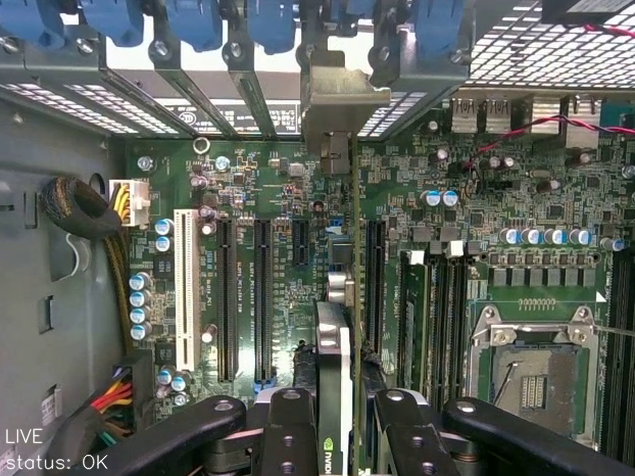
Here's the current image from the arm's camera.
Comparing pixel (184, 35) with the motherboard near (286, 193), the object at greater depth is the motherboard near (286, 193).
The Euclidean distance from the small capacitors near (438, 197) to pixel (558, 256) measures 0.08 m.
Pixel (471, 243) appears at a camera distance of 0.21 m.
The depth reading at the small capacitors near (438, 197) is 0.22 m.
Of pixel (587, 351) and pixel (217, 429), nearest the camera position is pixel (217, 429).
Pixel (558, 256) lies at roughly 0.23 m from the camera.
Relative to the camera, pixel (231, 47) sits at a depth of 0.11 m.
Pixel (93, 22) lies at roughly 0.10 m from the camera.
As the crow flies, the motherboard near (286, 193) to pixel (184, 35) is 0.13 m.
